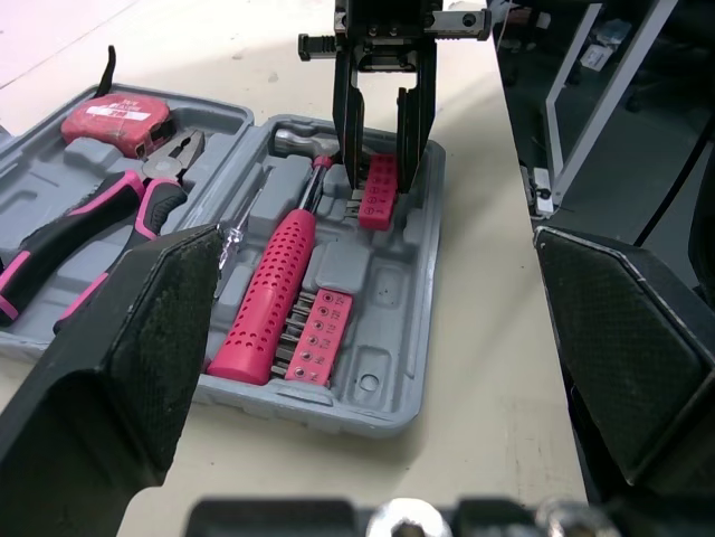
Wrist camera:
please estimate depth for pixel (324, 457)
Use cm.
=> 15.7 cm.
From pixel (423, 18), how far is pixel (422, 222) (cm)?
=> 9.9 cm.
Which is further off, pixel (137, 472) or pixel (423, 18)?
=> Pixel (423, 18).
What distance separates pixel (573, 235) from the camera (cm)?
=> 8.4 cm.
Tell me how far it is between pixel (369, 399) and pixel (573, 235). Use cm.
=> 10.8 cm.
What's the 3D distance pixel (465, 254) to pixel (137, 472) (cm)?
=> 20.6 cm.
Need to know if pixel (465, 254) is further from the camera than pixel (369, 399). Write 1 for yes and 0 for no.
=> 1
